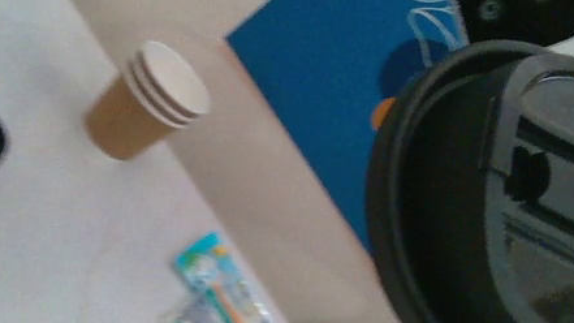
Which side edge, left or right, could the cup at (158, 95) reach only after the longer sideways trip? Format: JSON
Answer:
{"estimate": "right"}
If someone looked at this image through the back of the sheet, on which side of the cup at (158, 95) would they see the lid at (531, 225), right or left? Format: JSON
Answer:
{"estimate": "left"}
If you scatter-plot the objects' pixel coordinates on matplotlib's default y-up axes without inverting them, which of the lid at (531, 225) or the cup at (158, 95) is plotted lower? Format: JSON
Answer:
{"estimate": "the cup"}
